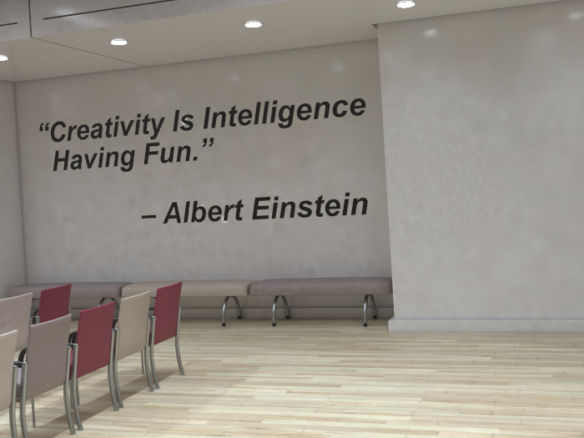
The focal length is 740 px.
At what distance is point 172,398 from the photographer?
249 inches

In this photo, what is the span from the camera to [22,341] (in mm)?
6900

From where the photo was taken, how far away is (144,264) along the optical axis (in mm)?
10515

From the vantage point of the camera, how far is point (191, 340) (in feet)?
28.6

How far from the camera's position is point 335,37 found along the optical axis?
8.89 m

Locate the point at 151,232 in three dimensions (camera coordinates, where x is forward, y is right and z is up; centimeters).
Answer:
(1045, -196, -18)

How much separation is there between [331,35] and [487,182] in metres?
2.57

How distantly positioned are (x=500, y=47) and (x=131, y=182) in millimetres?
5399

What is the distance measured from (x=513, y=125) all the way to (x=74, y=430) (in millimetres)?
5266

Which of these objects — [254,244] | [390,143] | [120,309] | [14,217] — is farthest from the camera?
[14,217]

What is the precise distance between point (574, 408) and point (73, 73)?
319 inches

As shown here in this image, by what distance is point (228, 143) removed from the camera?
32.7 feet

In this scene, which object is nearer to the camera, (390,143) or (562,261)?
(562,261)

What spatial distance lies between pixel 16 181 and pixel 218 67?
3.59 meters

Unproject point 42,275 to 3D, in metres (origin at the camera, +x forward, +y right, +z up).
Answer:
(11.12, -3.67, -0.83)

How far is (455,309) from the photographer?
8208mm

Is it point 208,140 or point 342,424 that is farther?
point 208,140

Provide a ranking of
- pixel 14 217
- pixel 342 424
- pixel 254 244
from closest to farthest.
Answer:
1. pixel 342 424
2. pixel 254 244
3. pixel 14 217

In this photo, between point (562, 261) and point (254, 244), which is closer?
point (562, 261)

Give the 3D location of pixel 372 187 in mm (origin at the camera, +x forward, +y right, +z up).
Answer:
(9319, 1020, 402)

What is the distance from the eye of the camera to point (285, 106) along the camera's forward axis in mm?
9653

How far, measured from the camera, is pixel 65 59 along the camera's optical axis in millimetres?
9468

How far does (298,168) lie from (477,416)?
497 centimetres
